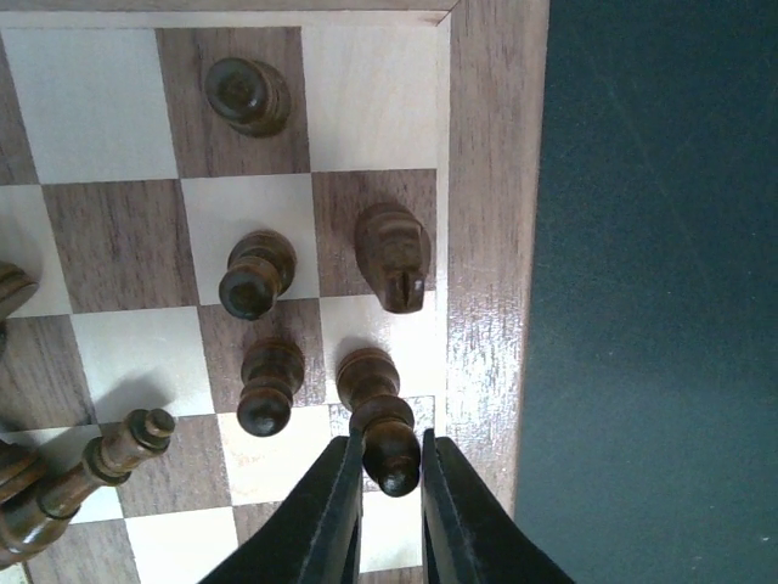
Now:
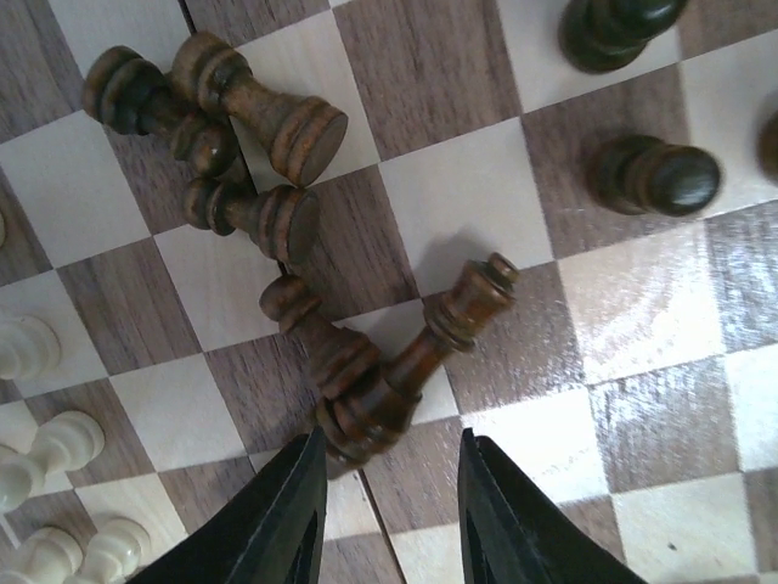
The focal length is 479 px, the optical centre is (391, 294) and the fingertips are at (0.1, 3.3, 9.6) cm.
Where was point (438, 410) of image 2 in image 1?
[104, 513]
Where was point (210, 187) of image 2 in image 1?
out of view
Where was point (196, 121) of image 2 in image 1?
out of view
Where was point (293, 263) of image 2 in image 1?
out of view
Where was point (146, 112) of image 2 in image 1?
out of view
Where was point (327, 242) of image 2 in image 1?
[12, 367]
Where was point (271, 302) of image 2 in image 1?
out of view
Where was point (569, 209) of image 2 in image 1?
[229, 379]
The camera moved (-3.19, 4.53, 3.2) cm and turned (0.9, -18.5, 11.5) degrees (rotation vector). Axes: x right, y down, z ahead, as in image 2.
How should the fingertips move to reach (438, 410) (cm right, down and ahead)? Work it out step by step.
Same point in image 1: (104, 513)
Lens distortion: small
With the camera's turn undone = (104, 513) rotated by (-0.9, 18.5, -11.5) degrees = (326, 530)
Shift in y = 530 − 410 = 120 px
Pixels from centre = 530 − 294 = 236 px
Depth = (focal length × move down − pixels from centre × move ahead) / shift = (479 × 4.53 − 236 × 3.2) / 120 = (2169.87 − 755.2) / 120 = 1414.67 / 120 = 11.8 cm
Right of the camera = (x − centre x) × depth / focal length = (438 − 391) × 11.8 / 479 = 1.2 cm
Down from the camera = (y − centre y) × depth / focal length = (410 − 294) × 11.8 / 479 = 2.9 cm
Offset = (right, down, depth) − fingertips = (1.2, 2.9, 11.8) − (0.1, 3.3, 9.6) = (1.1, -0.4, 2.2) cm
Between the fingers? no
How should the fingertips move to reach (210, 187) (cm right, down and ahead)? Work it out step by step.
Same point in image 1: out of view, so can't triangulate
Depth ≈ 9.9 cm
Right of the camera = (x − centre x) × depth / focal length = (210 − 391) × 9.9 / 479 = -3.7 cm
Down from the camera = (y − centre y) × depth / focal length = (187 − 294) × 9.9 / 479 = -2.2 cm
Offset = (right, down, depth) − fingertips = (-3.7, -2.2, 9.9) − (0.1, 3.3, 9.6) = (-3.8, -5.5, 0.3) cm
Between the fingers? no
